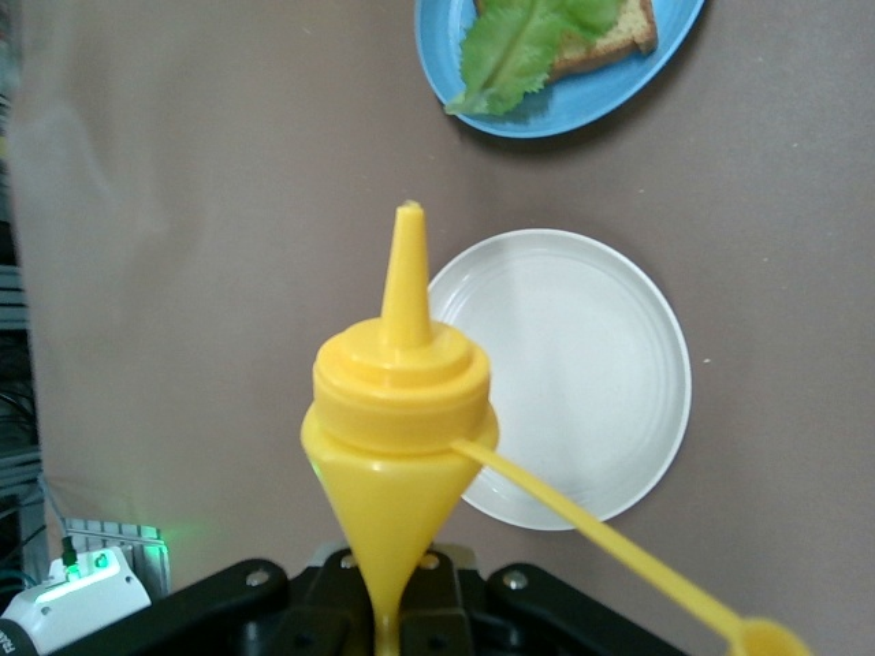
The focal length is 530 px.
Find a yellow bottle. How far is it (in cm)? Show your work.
Pixel: (398, 436)
Endpoints: (313, 390), (481, 469)
Span in pixels = √((481 - 313)² + (469 - 390)²) = 186 px
Actual span ≈ 3.7 cm
Distance from the camera = focal length · actual span / span in pixels = 530 · 3.7 / 186 = 10.5 cm
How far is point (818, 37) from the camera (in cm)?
29.0
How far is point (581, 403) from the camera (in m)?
0.353
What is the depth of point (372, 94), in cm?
43.9
